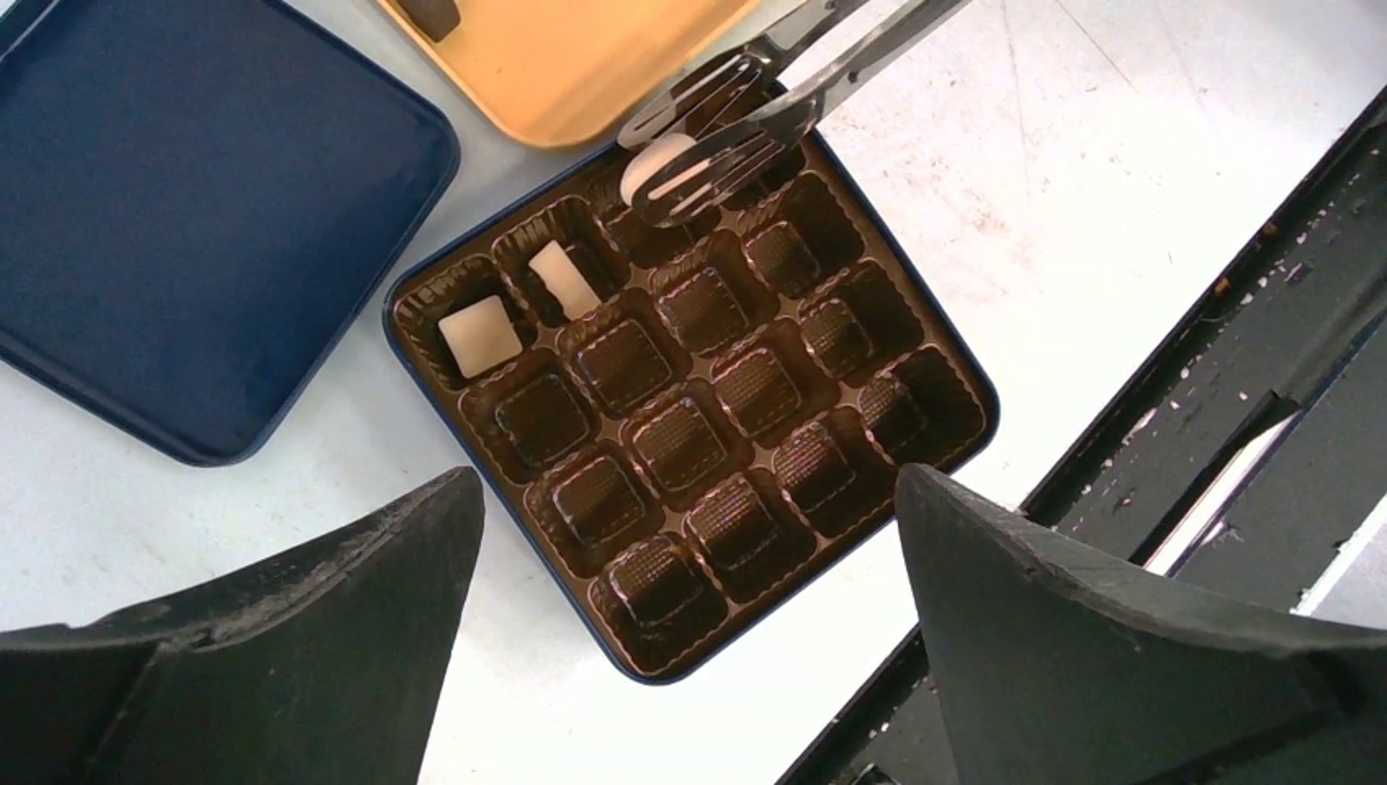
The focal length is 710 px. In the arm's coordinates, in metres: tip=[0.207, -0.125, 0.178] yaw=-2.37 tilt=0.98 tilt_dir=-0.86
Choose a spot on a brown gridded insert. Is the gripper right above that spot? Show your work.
Brown gridded insert: at (695, 429)
Where the gripper would land: (658, 468)
Offset right in the image: about 0.017 m
Offset up in the image: about 0.018 m
Image right, in the arm's axes = (cos(yaw), sin(yaw)) = (cos(-2.37), sin(-2.37)) = (-0.717, -0.697)
Image up, in the arm's axes = (-sin(yaw), cos(yaw)) = (0.697, -0.717)
Move = offset right * image right + offset up * image up = 0.017 * (-0.717, -0.697) + 0.018 * (0.697, -0.717) = (0.000, -0.025) m
New position = tip + move = (0.207, -0.125) + (0.000, -0.025) = (0.207, -0.150) m
Distance to move = sqrt(0.000^2 + (-0.025)^2) = 0.025 m
Lined up (within 0.02 m)? 0.025 >= 0.02, so no
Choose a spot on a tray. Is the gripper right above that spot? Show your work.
Tray: at (228, 167)
Where the gripper would land: (658, 468)
Offset right in the image: about -0.190 m
Offset up in the image: about 0.133 m
Image right, in the arm's axes = (cos(yaw), sin(yaw)) = (cos(-2.37), sin(-2.37)) = (-0.717, -0.697)
Image up, in the arm's axes = (-sin(yaw), cos(yaw)) = (0.697, -0.717)
Move = offset right * image right + offset up * image up = -0.190 * (-0.717, -0.697) + 0.133 * (0.697, -0.717) = (0.229, 0.037) m
New position = tip + move = (0.207, -0.125) + (0.229, 0.037) = (0.436, -0.088) m
Distance to move = sqrt(0.229^2 + 0.037^2) = 0.232 m
Lined up (within 0.02 m)? 0.232 >= 0.02, so no
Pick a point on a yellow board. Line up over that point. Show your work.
Yellow board: at (556, 61)
Where the gripper would land: (658, 468)
Offset right in the image: about -0.047 m
Offset up in the image: about 0.190 m
Image right, in the arm's axes = (cos(yaw), sin(yaw)) = (cos(-2.37), sin(-2.37)) = (-0.717, -0.697)
Image up, in the arm's axes = (-sin(yaw), cos(yaw)) = (0.697, -0.717)
Move = offset right * image right + offset up * image up = -0.047 * (-0.717, -0.697) + 0.190 * (0.697, -0.717) = (0.166, -0.103) m
New position = tip + move = (0.207, -0.125) + (0.166, -0.103) = (0.373, -0.228) m
Distance to move = sqrt(0.166^2 + (-0.103)^2) = 0.195 m
Already lined up (within 0.02 m)? 0.195 >= 0.02, so no
